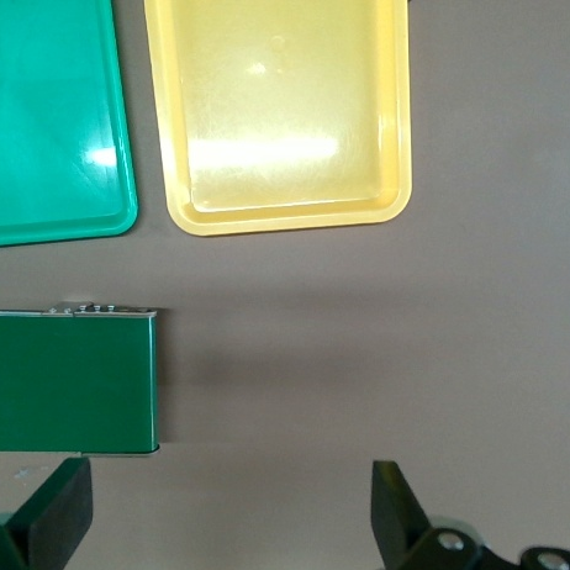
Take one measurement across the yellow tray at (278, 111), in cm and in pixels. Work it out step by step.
Actual size ≈ 26.6 cm
Opposite edges: (156, 119), (410, 111)
Size in pixels = √((410 − 156)² + (119 − 111)²) = 254 px
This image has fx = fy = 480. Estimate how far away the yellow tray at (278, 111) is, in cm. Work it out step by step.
Depth = focal length × actual size / size in pixels = 480 × 26.6 / 254 = 50.3 cm
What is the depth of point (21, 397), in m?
0.50
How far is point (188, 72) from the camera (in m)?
0.51
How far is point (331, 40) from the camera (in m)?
0.51
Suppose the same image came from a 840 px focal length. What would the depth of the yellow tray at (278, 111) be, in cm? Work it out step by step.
Depth = focal length × actual size / size in pixels = 840 × 26.6 / 254 = 88.0 cm
